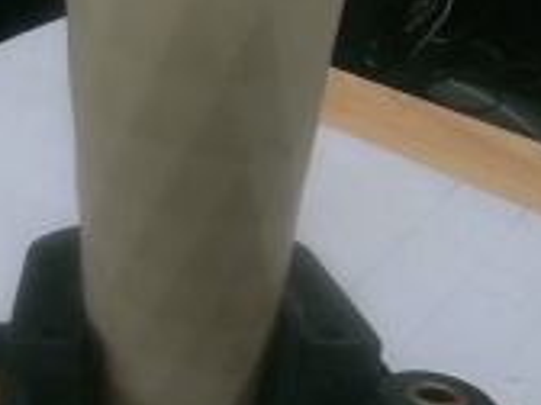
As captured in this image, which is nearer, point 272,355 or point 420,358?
point 272,355

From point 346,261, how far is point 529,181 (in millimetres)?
148

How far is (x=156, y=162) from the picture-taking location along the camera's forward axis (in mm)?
64

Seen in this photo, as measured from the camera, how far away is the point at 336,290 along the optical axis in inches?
3.57

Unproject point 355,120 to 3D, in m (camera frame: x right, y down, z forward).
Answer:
(0.046, -0.047, 0.436)

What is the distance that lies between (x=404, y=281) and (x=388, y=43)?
5.067 feet

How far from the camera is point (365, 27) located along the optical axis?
1712 millimetres

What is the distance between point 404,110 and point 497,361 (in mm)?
212

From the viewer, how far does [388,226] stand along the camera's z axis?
1.079ft

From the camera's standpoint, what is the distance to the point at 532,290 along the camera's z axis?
1.008 ft

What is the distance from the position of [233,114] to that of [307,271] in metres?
0.04

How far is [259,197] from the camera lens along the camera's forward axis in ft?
0.23

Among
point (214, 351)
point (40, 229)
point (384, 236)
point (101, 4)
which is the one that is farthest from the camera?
point (384, 236)

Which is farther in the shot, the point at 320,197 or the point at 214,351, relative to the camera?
the point at 320,197

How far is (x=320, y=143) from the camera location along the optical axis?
0.38 metres

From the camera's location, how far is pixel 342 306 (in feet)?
0.29

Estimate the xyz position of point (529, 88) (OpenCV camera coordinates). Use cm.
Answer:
(58.8, -26.2, 186.0)

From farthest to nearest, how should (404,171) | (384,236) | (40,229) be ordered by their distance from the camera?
(404,171) → (384,236) → (40,229)

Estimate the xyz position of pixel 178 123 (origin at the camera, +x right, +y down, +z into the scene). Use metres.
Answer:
(-0.008, -0.007, 0.062)

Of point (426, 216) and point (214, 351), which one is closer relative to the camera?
point (214, 351)

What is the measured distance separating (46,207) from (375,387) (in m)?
0.25

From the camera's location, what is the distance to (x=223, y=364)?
3.17 inches

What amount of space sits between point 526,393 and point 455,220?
96mm
